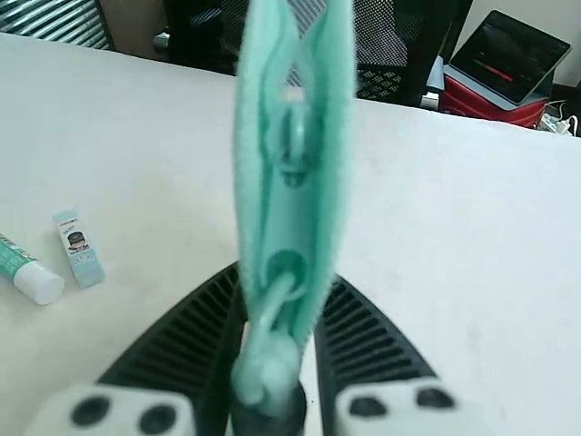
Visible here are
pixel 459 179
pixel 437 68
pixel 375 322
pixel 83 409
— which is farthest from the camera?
pixel 437 68

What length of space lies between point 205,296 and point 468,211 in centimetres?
30.4

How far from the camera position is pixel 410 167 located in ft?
1.299

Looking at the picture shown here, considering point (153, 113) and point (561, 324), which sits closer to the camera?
point (561, 324)

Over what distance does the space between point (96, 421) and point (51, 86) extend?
17.51 inches

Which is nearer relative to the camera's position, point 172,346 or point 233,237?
point 172,346

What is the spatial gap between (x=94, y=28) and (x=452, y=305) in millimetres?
1152

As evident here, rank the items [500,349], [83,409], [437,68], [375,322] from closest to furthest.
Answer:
[83,409]
[375,322]
[500,349]
[437,68]

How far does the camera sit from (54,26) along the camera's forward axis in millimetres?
949

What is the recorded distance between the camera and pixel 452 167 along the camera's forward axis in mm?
404

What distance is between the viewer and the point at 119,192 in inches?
12.96

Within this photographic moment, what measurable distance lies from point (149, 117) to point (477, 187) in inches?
12.69

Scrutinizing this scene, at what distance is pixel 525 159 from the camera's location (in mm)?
427

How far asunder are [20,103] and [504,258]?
0.461 metres

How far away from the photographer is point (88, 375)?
0.228 meters

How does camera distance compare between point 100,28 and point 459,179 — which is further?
point 100,28

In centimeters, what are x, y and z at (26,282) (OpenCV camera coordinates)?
(-16.3, 3.8, 24.5)

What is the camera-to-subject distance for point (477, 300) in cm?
29.5

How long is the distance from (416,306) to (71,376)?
21.7cm

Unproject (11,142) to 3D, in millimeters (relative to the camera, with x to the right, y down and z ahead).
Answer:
(-251, -66, 356)

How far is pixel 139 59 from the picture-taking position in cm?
47.9

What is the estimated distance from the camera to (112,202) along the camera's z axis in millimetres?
321

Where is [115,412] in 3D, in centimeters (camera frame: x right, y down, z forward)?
(-3.3, 3.5, 7.4)
